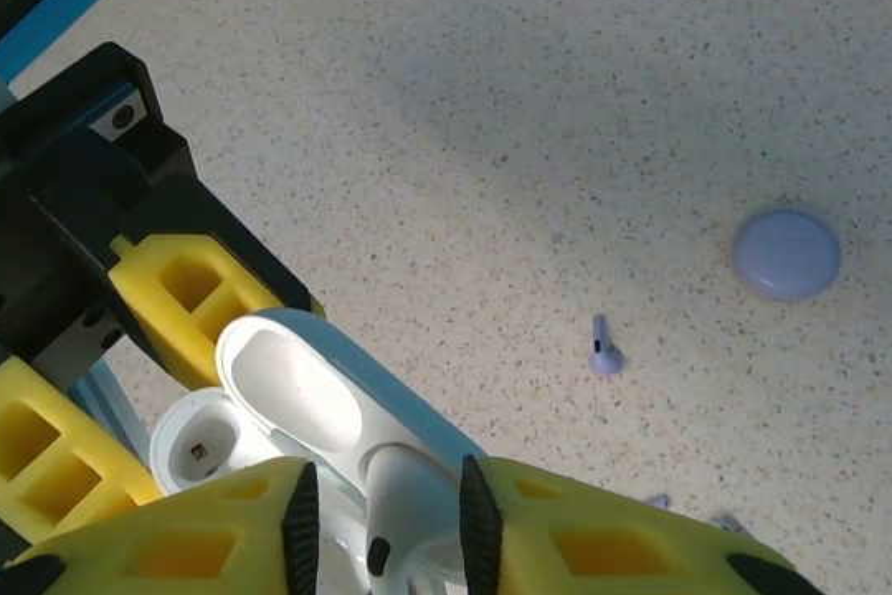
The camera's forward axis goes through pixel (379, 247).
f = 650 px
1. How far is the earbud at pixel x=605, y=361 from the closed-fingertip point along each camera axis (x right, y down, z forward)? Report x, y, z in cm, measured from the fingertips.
12.2, 2.7, 25.8
